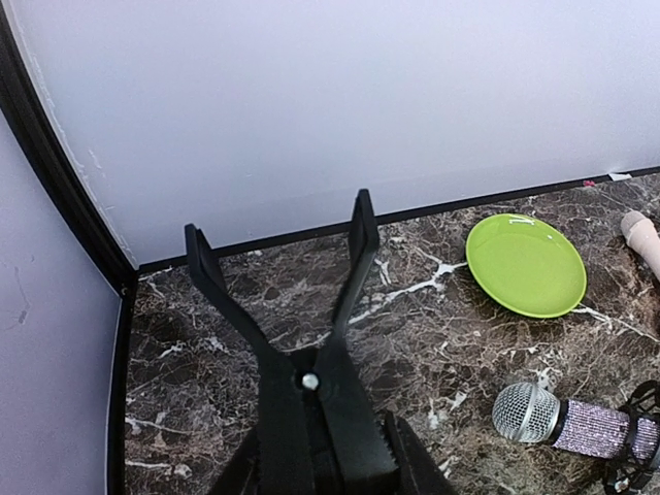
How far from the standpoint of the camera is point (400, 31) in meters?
0.294

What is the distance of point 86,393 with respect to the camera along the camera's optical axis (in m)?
0.295

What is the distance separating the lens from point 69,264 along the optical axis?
0.326 m

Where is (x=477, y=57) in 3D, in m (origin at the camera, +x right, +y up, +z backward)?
(0.171, 0.210, -0.323)

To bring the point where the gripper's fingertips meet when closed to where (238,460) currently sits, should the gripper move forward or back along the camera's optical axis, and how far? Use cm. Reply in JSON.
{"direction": "back", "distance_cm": 2.3}

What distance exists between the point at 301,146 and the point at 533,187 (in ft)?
1.232

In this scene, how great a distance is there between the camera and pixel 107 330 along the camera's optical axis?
14.89 inches

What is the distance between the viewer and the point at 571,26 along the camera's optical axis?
298mm

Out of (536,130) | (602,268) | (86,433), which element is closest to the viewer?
(86,433)

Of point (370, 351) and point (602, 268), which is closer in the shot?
point (370, 351)

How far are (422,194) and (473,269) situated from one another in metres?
0.144

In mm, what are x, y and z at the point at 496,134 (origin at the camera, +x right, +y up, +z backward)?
(226, 148, -402)

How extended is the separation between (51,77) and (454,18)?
40.4 cm

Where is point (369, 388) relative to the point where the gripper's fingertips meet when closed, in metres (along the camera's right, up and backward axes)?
(0.040, -0.067, -0.199)

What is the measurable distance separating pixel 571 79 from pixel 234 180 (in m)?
0.459

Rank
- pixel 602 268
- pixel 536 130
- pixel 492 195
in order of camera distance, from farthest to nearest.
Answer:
1. pixel 492 195
2. pixel 536 130
3. pixel 602 268

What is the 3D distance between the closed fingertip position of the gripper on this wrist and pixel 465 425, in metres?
0.225

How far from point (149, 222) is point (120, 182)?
0.215 ft

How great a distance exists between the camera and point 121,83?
0.894ft

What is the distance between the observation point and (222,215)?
1.351ft

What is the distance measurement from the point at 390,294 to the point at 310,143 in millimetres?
180

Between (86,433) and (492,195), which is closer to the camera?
(86,433)

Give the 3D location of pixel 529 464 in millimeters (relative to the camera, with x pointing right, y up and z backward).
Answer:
(174, -180, -222)

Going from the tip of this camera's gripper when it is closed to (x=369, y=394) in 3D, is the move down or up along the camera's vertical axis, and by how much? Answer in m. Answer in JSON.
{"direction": "down", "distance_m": 0.071}

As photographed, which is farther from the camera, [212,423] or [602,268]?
[602,268]

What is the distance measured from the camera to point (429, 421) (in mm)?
264

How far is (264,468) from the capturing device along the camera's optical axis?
0.203 feet
